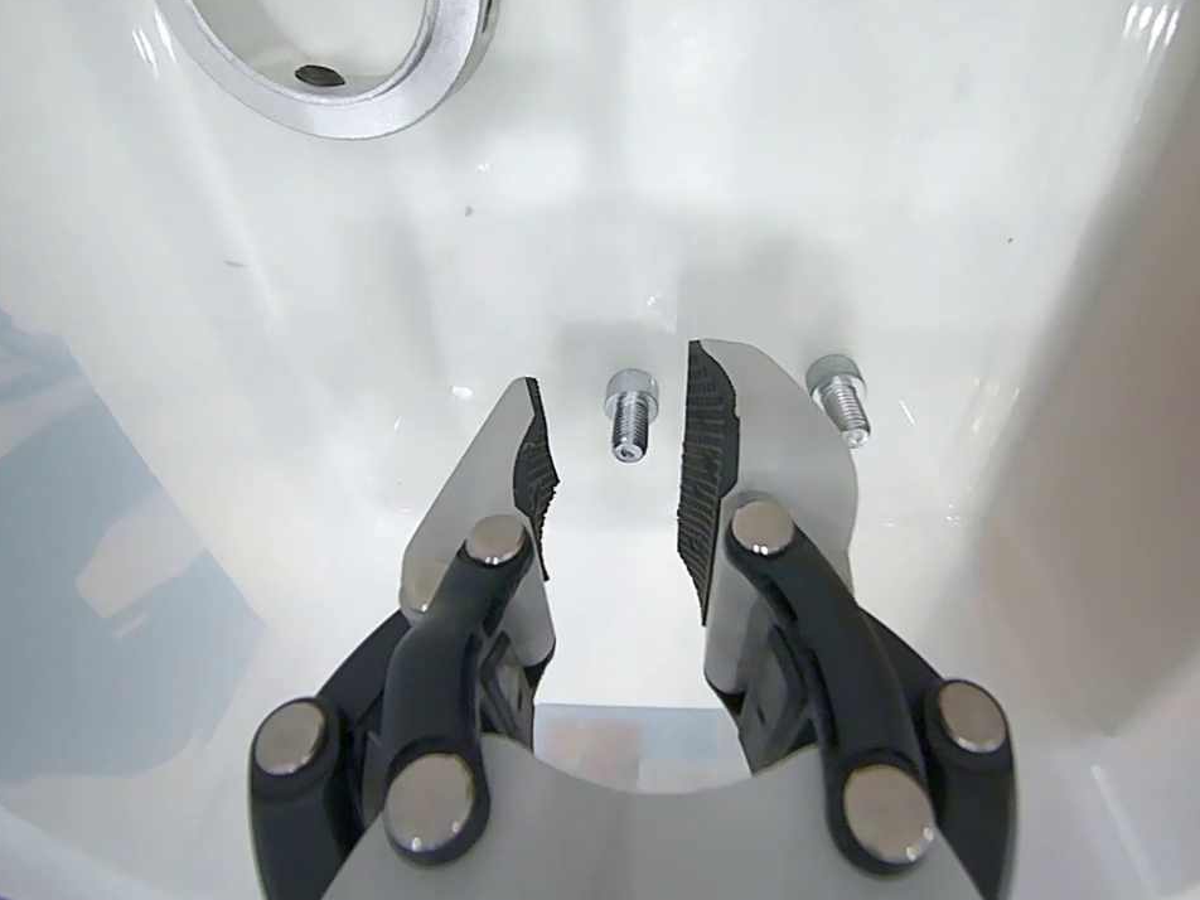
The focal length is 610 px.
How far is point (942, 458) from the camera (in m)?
0.16
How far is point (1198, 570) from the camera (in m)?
0.10
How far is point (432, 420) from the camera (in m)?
0.15
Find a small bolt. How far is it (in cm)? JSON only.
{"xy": [625, 414], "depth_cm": 13.7}
